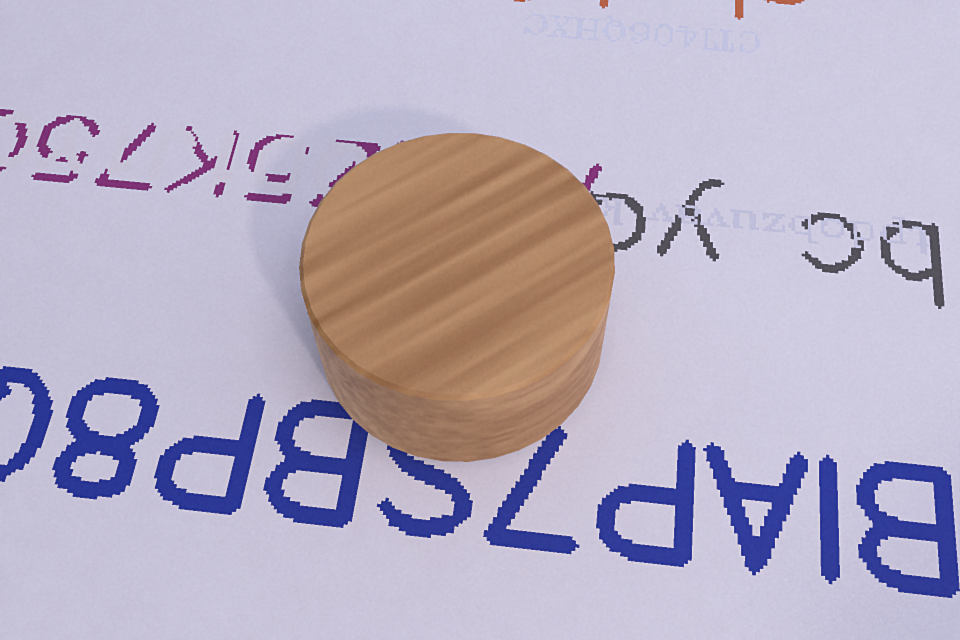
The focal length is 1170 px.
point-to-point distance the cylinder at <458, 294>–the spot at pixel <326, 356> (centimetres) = 2.6
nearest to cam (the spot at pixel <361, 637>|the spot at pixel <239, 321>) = spot at pixel <361, 637>
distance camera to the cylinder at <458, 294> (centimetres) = 20.0
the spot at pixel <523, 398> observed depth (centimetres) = 19.5
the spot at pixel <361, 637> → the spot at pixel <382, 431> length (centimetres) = 3.6
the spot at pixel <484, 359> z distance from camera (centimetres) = 19.3
